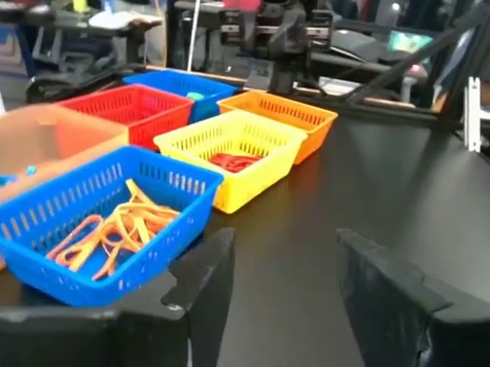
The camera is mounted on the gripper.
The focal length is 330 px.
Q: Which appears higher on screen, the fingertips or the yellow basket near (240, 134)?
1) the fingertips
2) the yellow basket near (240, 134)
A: 2
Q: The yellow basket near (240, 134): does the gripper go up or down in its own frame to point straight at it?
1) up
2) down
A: 2
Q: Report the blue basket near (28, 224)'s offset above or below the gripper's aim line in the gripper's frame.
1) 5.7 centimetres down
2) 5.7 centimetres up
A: 1
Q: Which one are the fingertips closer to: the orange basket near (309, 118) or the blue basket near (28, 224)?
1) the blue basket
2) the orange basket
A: 1
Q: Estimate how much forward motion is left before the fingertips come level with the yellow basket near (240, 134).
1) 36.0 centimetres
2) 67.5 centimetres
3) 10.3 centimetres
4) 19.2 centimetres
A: 1
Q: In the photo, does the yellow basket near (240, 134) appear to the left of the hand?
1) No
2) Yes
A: 2
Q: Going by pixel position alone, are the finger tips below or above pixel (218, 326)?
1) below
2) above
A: 2
